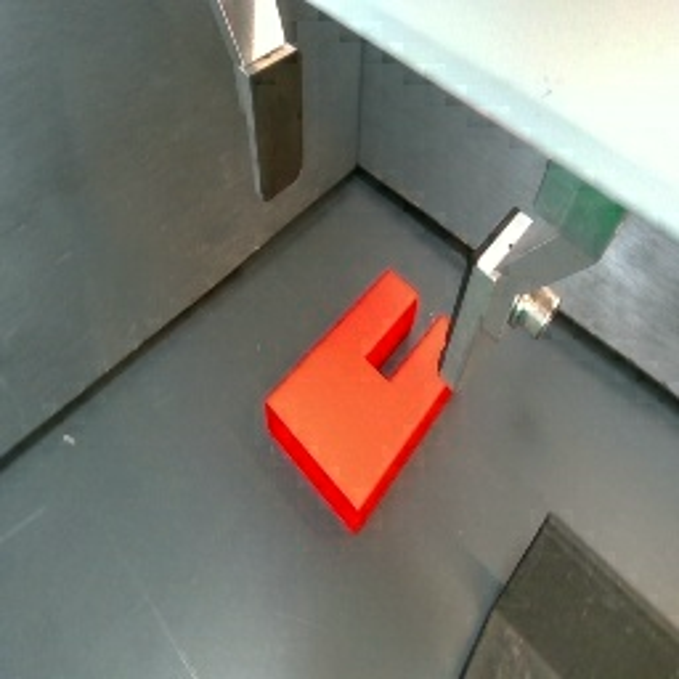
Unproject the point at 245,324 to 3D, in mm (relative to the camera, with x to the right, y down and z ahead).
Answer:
(-54, -8, 260)

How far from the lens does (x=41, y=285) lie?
0.690 feet

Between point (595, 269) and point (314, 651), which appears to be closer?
point (314, 651)

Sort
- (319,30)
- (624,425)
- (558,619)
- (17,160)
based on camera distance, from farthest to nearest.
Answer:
(319,30) > (624,425) > (17,160) > (558,619)

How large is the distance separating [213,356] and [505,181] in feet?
0.691

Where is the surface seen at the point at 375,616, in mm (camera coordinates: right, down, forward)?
(20, 92, 184)

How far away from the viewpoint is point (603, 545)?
8.03 inches

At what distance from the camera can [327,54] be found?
1.018 feet

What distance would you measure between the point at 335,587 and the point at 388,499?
42mm

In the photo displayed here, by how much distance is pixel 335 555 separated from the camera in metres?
0.196

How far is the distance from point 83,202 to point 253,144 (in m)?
0.123

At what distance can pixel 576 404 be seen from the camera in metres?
0.243

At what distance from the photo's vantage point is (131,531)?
197mm

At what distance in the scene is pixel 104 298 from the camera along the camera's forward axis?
22.8 cm

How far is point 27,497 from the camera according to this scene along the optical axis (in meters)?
0.202

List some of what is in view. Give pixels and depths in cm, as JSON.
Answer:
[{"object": "red block", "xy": [364, 404], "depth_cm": 20.8}]

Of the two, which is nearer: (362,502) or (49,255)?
(362,502)

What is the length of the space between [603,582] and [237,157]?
0.257 meters
